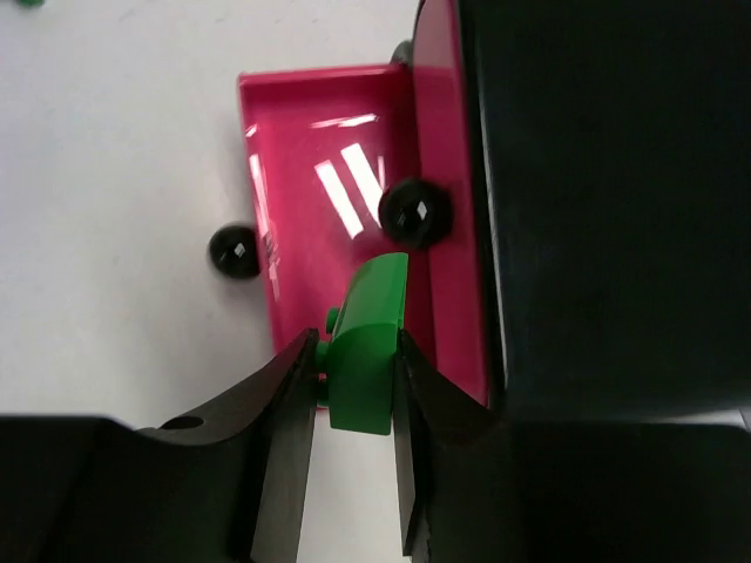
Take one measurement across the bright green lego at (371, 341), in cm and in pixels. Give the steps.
True size ≈ 1.9 cm
Endpoints: (332, 337), (397, 345)
Apparent size = √((397 - 332)² + (345 - 337)²) = 65 px
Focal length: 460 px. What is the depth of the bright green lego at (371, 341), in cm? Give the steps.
Distance = focal length × true size / apparent size = 460 × 1.9 / 65 = 13.4 cm
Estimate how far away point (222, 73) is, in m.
0.318
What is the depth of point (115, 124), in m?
0.304
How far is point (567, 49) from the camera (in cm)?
16.3
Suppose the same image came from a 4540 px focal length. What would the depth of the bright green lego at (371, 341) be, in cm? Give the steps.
Distance = focal length × true size / apparent size = 4540 × 1.9 / 65 = 132.7 cm
